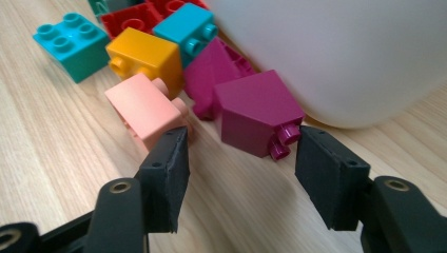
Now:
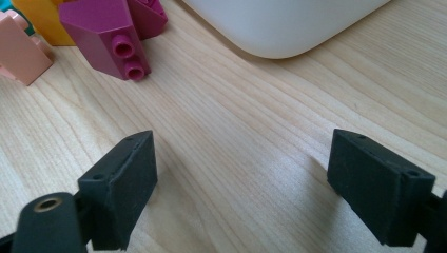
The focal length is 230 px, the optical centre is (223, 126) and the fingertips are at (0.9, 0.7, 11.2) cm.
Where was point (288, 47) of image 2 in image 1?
[359, 120]
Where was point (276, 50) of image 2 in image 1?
[347, 122]
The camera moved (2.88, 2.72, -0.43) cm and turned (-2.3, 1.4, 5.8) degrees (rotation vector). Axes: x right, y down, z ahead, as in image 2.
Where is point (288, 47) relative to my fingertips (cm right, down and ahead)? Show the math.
Same point in image 1: (359, 120)
Lens distortion: small
Without the rotation = (359, 120) rotated by (2.3, -1.4, -5.8) degrees = (350, 98)
Parallax in x = 350 − 288 = 62 px
Pixels from centre = 350 − 223 = 127 px
Depth = (focal length × move right − pixels from centre × move ahead) / parallax = (230 × 2.88 − 127 × (-0.43)) / 62 = (662.4 − (-54.61)) / 62 = 717.01 / 62 = 11.6 cm
Right of the camera = (x − centre x) × depth / focal length = (288 − 223) × 11.6 / 230 = 3.3 cm
Down from the camera = (y − centre y) × depth / focal length = (47 − 126) × 11.6 / 230 = -4.0 cm
From the fingertips = (right, down, depth) − fingertips = (3.3, -4.0, 11.6) − (0.9, 0.7, 11.2) = (2.4, -4.7, 0.4) cm
Between the fingers? no
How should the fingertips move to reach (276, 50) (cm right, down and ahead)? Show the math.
Same point in image 1: (347, 122)
Lens distortion: small
Without the rotation = (347, 122) rotated by (2.3, -1.4, -5.8) degrees = (339, 101)
Parallax in x = 339 − 276 = 63 px
Pixels from centre = 339 − 223 = 116 px
Depth = (focal length × move right − pixels from centre × move ahead) / parallax = (230 × 2.88 − 116 × (-0.43)) / 63 = (662.4 − (-49.88)) / 63 = 712.28 / 63 = 11.3 cm
Right of the camera = (x − centre x) × depth / focal length = (276 − 223) × 11.3 / 230 = 2.6 cm
Down from the camera = (y − centre y) × depth / focal length = (50 − 126) × 11.3 / 230 = -3.7 cm
From the fingertips = (right, down, depth) − fingertips = (2.6, -3.7, 11.3) − (0.9, 0.7, 11.2) = (1.7, -4.4, 0.1) cm
Between the fingers? no
